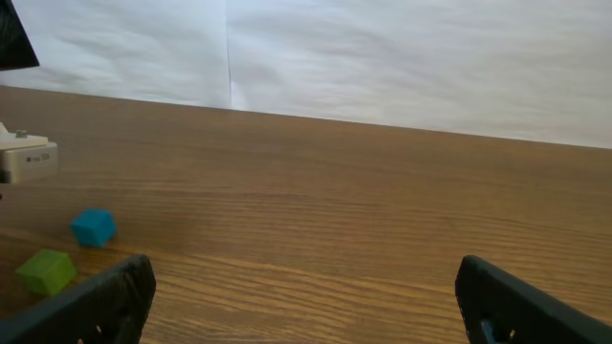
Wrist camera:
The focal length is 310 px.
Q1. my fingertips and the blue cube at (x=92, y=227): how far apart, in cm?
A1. 30.3 centimetres

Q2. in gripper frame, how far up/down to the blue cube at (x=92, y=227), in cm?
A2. Down: 12.1 centimetres

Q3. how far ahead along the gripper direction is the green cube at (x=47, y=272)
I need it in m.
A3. 0.112 metres

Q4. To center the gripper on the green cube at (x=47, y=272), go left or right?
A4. Left

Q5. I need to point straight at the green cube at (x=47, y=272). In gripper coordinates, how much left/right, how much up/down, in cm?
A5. Left: 21.6 centimetres and down: 12.0 centimetres

